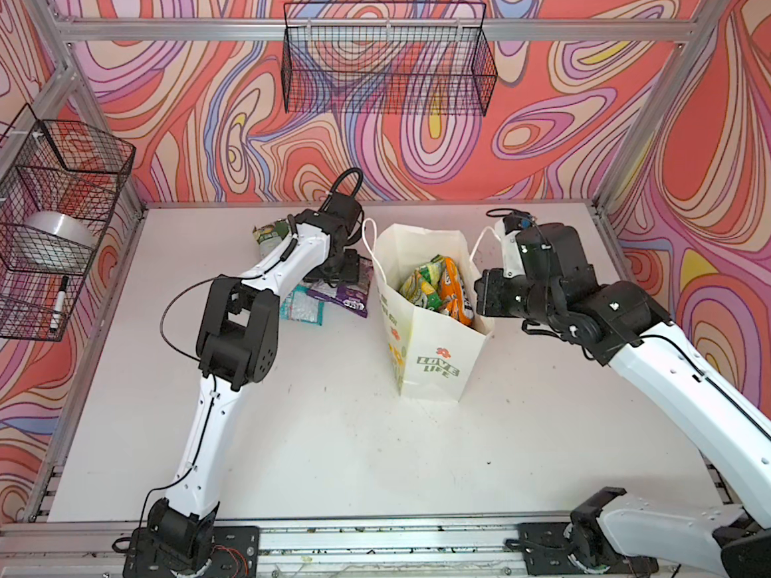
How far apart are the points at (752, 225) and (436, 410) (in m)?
0.616
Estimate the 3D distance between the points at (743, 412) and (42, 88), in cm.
112.0
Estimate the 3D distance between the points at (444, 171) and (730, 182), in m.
0.568
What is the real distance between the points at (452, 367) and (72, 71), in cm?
90.3
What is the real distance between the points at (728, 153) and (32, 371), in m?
1.288
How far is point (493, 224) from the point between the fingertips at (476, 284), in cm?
10.8
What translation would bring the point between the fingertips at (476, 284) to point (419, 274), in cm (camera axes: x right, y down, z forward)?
-7.7, -1.0, 10.1
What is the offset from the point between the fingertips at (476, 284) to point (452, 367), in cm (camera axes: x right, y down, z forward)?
-3.1, 14.1, 3.8
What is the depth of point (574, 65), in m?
1.019
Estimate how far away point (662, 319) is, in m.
0.499
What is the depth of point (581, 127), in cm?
112.6
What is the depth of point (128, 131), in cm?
110.0
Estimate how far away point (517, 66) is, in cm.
101.6
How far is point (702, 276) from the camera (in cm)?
92.8
